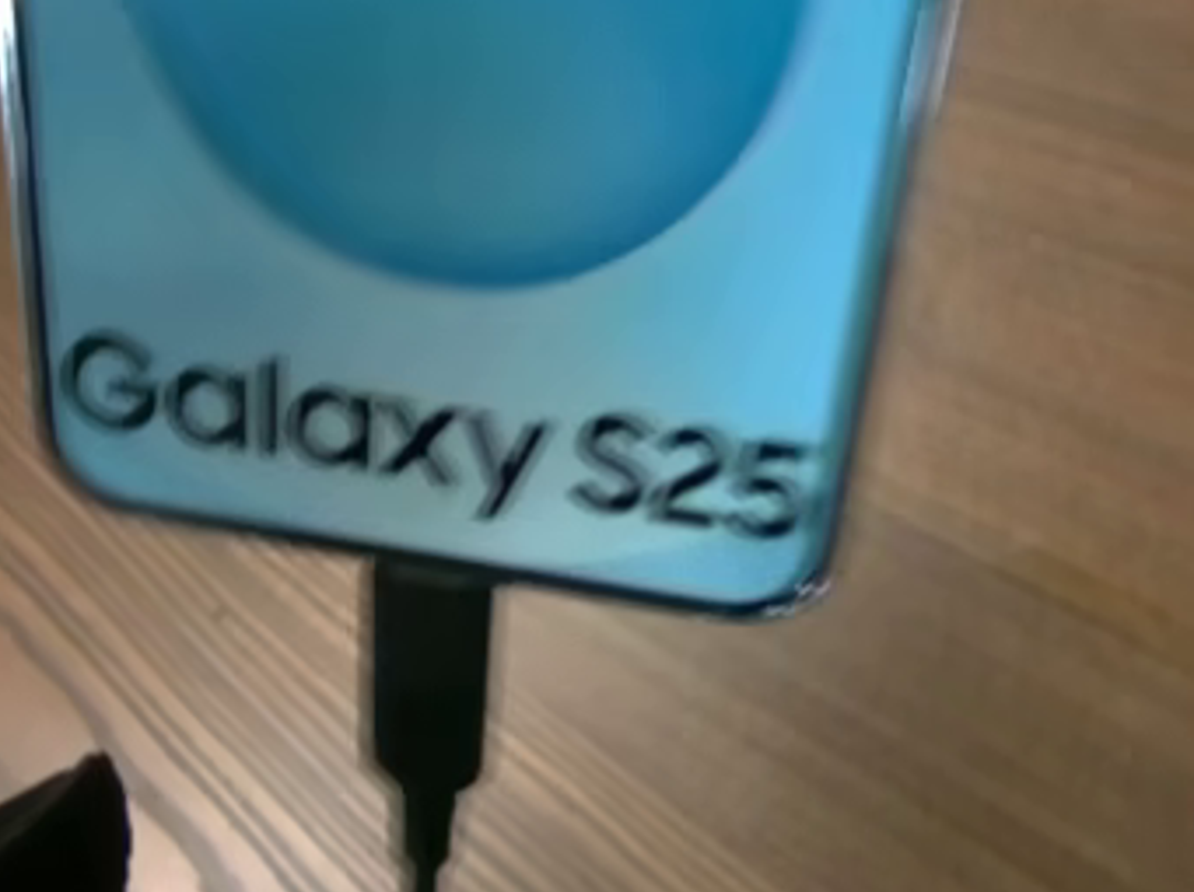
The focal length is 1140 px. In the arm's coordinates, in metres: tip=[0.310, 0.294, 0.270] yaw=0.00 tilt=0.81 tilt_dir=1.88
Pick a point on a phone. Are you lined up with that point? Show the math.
Phone: pixel (477, 54)
Going straight down, the gripper lands at: (948, 813)
Offset right in the image ≈ -0.006 m
Offset up in the image ≈ 0.055 m
Image right, in the arm's axes = (cos(yaw), sin(yaw)) = (cos(0.00), sin(0.00)) = (1.000, 0.000)
Image up, in the arm's axes = (-sin(yaw), cos(yaw)) = (0.000, 1.000)
Move = offset right × image right + offset up × image up = -0.006 × (1.000, 0.000) + 0.055 × (0.000, 1.000) = (-0.006, 0.055) m
Goal = tip + move = (0.310, 0.294) + (-0.006, 0.055) = (0.304, 0.349) m
Length of the move = √((-0.006)² + 0.055²) = 0.055 m
Lined up (within 0.02 m)? 0.055 ≥ 0.02, so no
